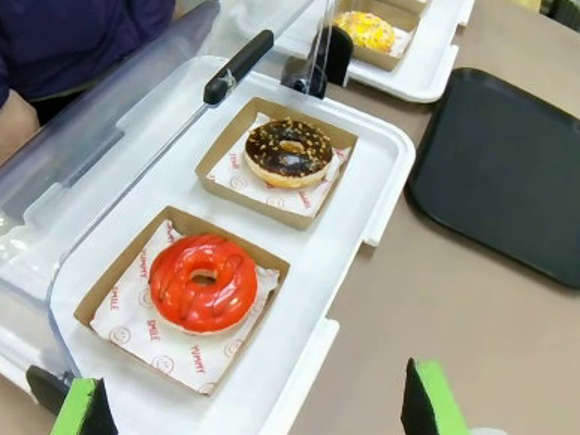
The camera is separated from the spot at x=287, y=352 by 0.448m.
Comparing how far the spot at x=477, y=251 and the spot at x=535, y=90 are from the camera, the farther is the spot at x=535, y=90.
Depth-wise, of the spot at x=11, y=272 and the spot at x=290, y=380, the nearer is the spot at x=11, y=272.
